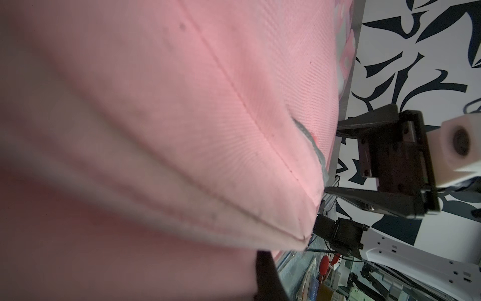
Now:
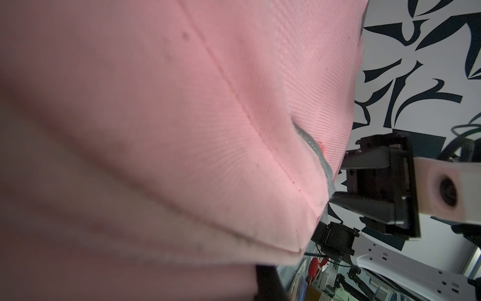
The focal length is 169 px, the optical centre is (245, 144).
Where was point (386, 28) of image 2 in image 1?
[385, 22]
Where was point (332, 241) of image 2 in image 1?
[341, 236]
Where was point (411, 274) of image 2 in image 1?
[421, 266]
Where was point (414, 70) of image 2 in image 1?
[416, 63]
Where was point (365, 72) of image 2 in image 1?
[366, 67]
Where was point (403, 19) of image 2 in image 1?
[402, 13]
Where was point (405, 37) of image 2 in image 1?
[405, 30]
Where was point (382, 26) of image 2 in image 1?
[381, 20]
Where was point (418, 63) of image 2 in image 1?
[419, 55]
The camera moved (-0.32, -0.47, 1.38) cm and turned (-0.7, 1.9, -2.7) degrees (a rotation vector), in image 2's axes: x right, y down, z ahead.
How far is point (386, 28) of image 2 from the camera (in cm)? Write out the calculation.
Match in image 1: (385, 22)
Lens distortion: small, but non-square pixels can throw off triangulation
Estimated depth ≈ 59.1 cm
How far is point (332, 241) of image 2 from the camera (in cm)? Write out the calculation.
Match in image 1: (341, 236)
Lens distortion: small, but non-square pixels can throw off triangulation
Estimated depth ≈ 47.0 cm
